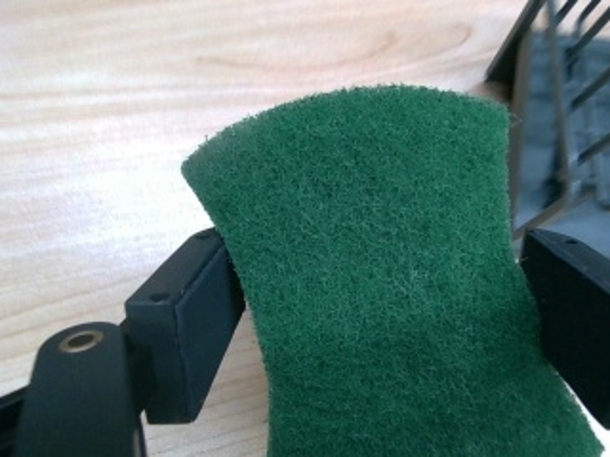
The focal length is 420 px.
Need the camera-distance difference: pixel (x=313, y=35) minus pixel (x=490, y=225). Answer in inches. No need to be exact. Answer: It's 5in farther away.
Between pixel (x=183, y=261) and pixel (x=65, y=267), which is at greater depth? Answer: Pixel (x=65, y=267), it's more distant.
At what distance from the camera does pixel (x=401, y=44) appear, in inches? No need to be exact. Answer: The depth is 8in.
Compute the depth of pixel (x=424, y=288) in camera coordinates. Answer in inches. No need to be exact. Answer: Estimated at 3in.
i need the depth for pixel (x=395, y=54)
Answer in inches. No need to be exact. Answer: The camera is 8in from pixel (x=395, y=54).
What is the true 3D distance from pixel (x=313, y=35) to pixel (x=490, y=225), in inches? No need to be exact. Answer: I'd say 6in.
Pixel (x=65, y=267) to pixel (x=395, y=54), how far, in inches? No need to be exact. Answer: My estimate is 7in.
